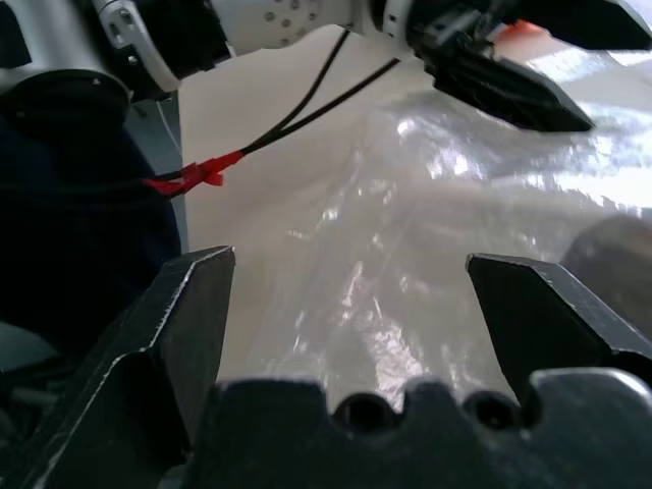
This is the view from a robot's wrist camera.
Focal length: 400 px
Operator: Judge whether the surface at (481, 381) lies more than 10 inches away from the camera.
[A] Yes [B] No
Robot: [B] No
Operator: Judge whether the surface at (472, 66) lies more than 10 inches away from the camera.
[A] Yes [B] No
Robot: [B] No
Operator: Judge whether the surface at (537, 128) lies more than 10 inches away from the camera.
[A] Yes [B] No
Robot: [B] No
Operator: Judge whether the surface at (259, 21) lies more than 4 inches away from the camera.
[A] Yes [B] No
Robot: [A] Yes
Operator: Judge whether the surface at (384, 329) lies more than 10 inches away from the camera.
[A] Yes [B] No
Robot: [B] No
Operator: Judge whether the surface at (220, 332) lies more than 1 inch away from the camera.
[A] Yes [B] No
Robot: [A] Yes
